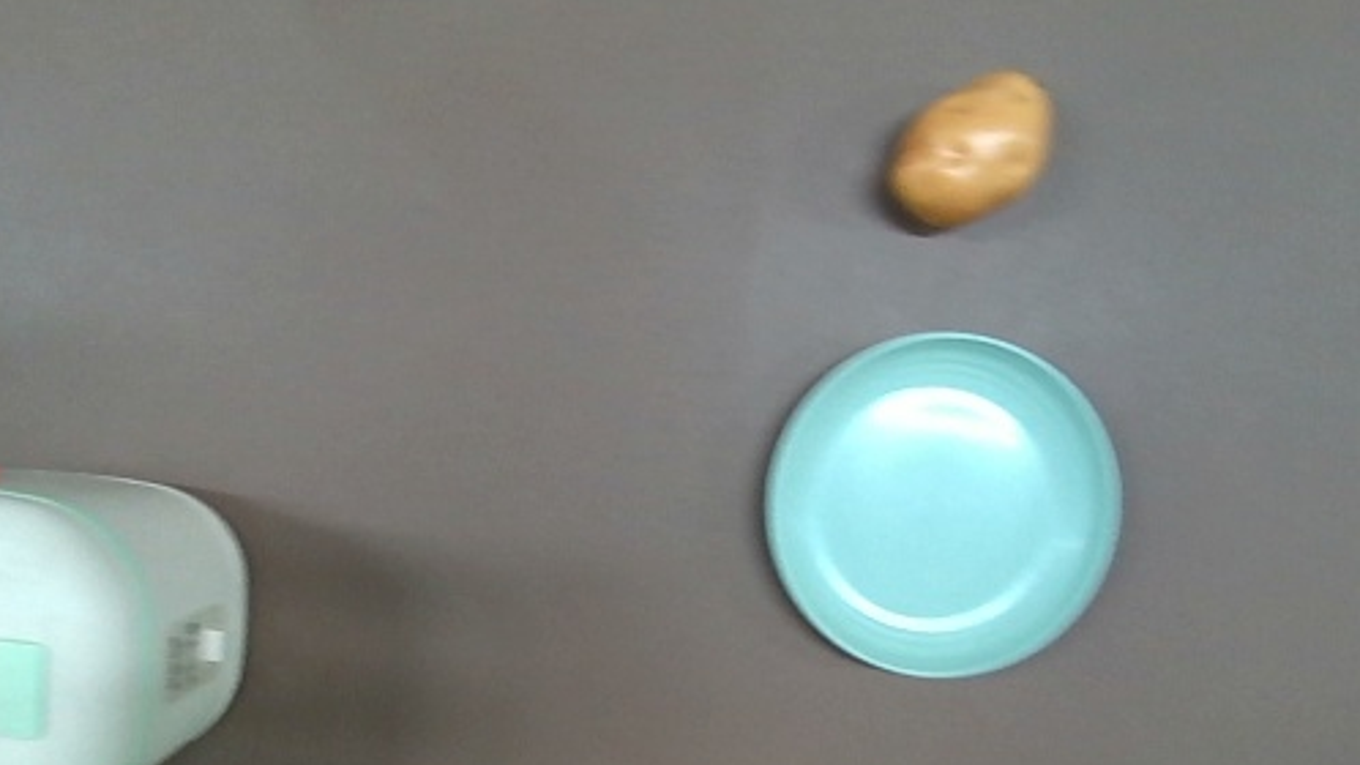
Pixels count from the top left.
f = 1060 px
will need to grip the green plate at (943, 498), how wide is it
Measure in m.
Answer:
Something like 0.204 metres.
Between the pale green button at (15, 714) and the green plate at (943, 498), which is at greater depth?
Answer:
The green plate is more distant.
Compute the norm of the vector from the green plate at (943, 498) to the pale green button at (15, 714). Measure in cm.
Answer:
Close to 48.5 centimetres.
